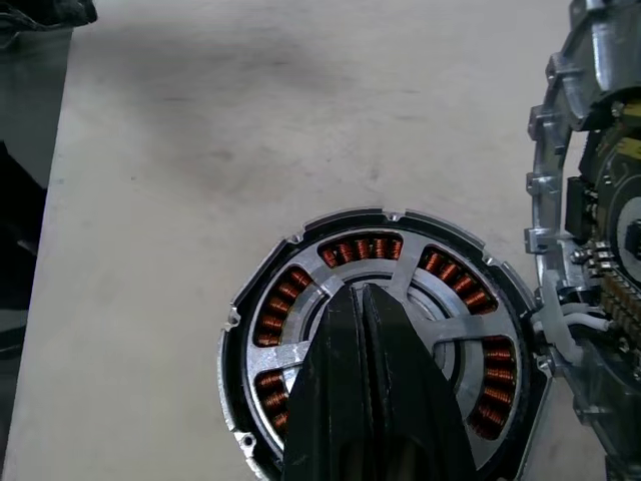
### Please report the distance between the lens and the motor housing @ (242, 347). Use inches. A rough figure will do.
approx. 4 inches

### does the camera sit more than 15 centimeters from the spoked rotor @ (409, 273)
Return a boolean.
false

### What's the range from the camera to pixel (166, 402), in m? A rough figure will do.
approx. 0.12 meters

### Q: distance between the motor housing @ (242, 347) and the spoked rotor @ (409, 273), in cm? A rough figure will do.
approx. 5 centimeters

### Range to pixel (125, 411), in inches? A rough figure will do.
approx. 5 inches

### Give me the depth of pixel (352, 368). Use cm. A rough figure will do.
approx. 7 centimeters

